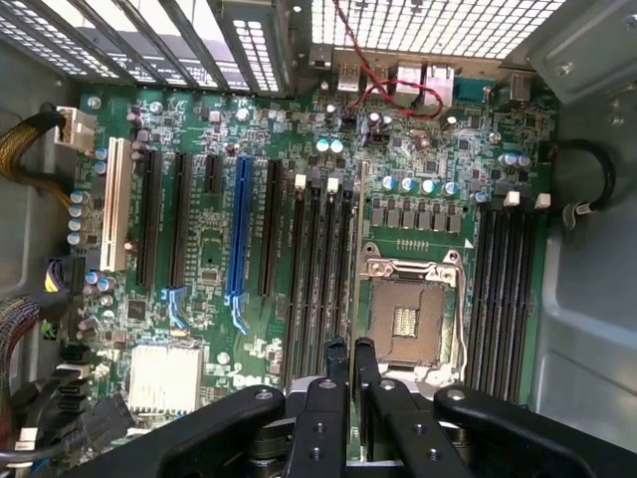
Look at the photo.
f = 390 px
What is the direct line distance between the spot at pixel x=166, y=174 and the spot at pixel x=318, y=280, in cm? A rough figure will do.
approx. 12 centimetres

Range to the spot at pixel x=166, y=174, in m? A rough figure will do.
approx. 0.26 metres

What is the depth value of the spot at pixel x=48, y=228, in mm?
approx. 248 millimetres

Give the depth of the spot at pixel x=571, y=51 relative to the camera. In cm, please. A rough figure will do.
approx. 18 centimetres

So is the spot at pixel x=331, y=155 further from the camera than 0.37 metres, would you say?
no

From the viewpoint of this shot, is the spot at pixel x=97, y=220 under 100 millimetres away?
no

